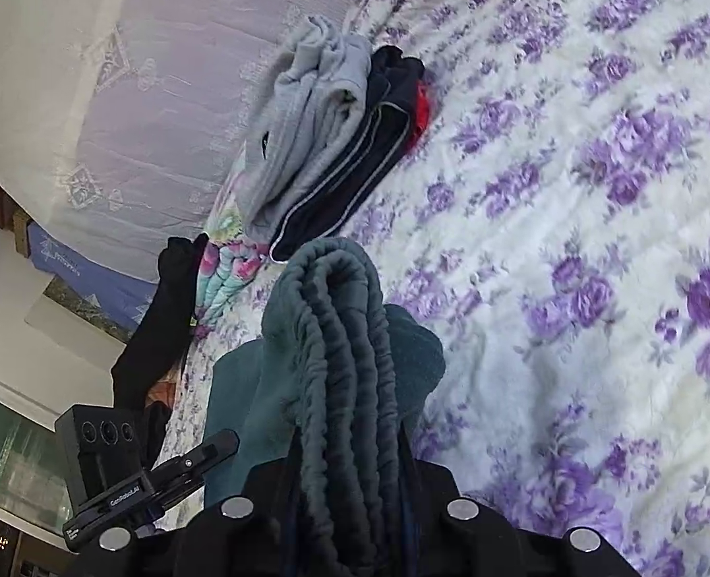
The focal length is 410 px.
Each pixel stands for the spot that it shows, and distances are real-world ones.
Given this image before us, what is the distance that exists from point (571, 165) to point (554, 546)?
0.189m

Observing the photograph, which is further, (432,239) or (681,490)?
(432,239)

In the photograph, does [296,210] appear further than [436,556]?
Yes

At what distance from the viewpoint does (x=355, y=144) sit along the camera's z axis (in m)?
0.396

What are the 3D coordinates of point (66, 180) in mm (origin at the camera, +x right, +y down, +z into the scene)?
(-925, -375, 1035)

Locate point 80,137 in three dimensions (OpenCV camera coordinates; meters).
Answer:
(-0.793, -0.465, 0.930)

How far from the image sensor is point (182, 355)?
952mm

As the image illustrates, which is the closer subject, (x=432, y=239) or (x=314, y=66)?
(x=432, y=239)

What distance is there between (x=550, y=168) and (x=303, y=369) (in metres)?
0.180

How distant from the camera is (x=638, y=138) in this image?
15.2 cm

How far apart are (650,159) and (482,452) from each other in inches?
6.00

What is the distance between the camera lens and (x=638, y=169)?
0.482ft

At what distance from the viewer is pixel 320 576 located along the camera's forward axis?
0.080 m

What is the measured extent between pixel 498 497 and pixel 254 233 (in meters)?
0.417

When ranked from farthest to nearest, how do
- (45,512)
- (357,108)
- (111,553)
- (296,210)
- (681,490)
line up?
(45,512)
(296,210)
(357,108)
(681,490)
(111,553)

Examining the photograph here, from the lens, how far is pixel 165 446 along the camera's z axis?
787 mm

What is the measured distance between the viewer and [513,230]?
0.680 feet

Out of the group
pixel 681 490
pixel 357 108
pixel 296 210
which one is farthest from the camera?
pixel 296 210

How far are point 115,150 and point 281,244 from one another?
0.847m

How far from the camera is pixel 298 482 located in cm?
8.8

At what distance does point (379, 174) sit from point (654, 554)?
0.399m

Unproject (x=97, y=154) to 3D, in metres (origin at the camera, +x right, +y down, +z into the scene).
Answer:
(-0.751, -0.415, 0.978)

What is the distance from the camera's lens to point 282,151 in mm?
410
